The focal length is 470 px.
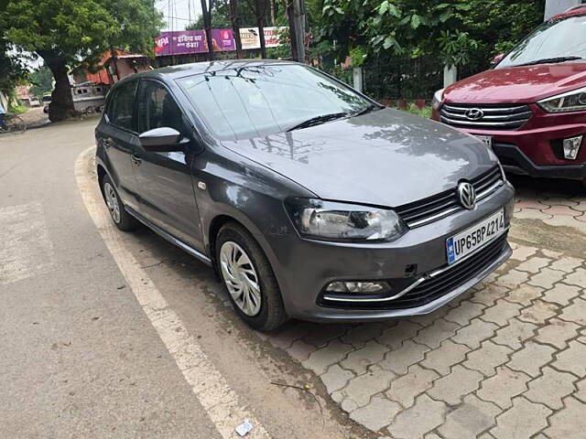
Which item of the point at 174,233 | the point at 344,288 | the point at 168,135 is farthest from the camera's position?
the point at 174,233

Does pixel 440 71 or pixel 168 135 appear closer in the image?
pixel 168 135

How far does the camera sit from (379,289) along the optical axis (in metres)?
2.40

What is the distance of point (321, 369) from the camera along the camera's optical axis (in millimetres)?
2623

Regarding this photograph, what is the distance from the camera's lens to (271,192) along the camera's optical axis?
252 cm

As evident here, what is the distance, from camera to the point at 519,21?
8.55 meters

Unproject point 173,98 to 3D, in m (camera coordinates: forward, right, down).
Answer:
(3.43, -0.87, -0.88)

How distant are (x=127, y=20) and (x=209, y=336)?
77.8 ft

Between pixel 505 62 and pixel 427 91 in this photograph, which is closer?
pixel 505 62

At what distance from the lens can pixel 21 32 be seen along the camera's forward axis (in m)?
19.0

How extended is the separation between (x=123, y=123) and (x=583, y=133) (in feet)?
13.5

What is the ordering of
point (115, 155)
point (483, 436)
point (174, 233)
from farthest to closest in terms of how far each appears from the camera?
point (115, 155) → point (174, 233) → point (483, 436)

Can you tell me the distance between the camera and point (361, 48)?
10.6 m

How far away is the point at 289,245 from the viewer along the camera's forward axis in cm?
244

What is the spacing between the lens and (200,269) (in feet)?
13.4

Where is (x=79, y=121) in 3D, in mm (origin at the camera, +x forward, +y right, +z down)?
(24094, -10937, -5035)

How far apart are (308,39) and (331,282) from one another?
27.5ft

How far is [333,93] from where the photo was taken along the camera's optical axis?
12.7ft

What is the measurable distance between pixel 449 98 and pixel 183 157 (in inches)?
118

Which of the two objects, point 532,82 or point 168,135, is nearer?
point 168,135

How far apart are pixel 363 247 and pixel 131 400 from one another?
149 centimetres

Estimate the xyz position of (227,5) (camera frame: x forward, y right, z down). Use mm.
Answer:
(36156, -5026, -16413)

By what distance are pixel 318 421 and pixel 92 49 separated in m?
23.6
